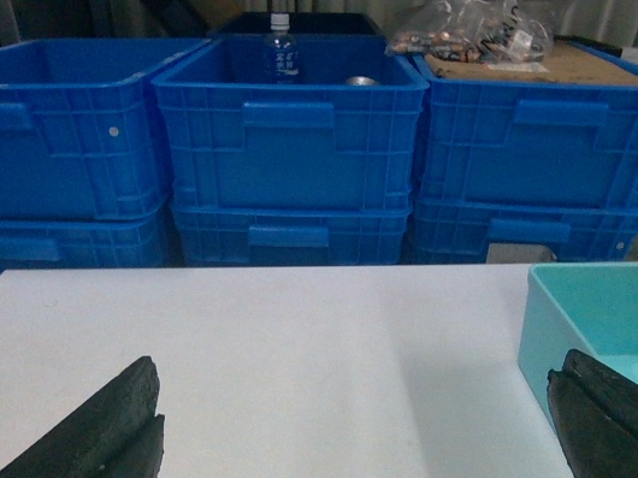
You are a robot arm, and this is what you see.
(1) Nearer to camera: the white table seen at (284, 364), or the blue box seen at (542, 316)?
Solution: blue box
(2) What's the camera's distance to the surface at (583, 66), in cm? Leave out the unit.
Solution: 74.4
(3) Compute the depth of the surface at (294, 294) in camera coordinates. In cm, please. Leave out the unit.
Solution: 55.3
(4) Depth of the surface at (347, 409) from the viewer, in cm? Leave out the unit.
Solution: 40.5
